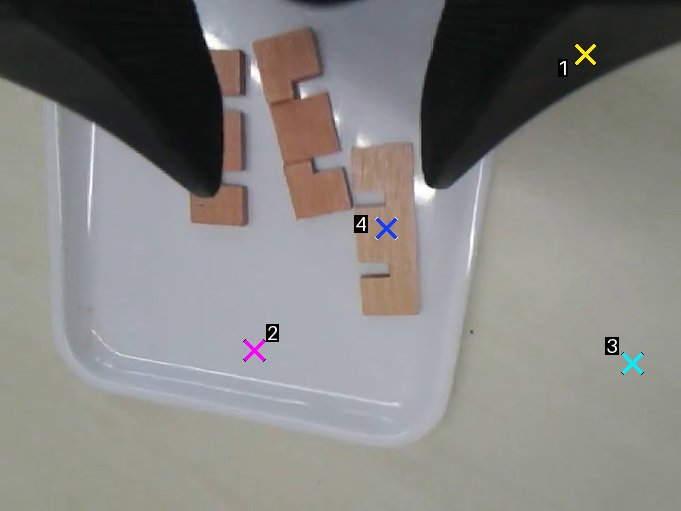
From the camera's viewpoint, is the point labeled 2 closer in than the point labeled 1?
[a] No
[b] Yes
[a] No
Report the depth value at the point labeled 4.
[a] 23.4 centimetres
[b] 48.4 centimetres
[a] 23.4 centimetres
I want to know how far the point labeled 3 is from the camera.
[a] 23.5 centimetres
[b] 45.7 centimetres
[a] 23.5 centimetres
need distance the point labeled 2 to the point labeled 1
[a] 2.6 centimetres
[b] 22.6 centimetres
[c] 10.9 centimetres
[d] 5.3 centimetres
[b] 22.6 centimetres
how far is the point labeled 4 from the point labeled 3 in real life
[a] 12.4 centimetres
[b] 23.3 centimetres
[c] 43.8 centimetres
[a] 12.4 centimetres
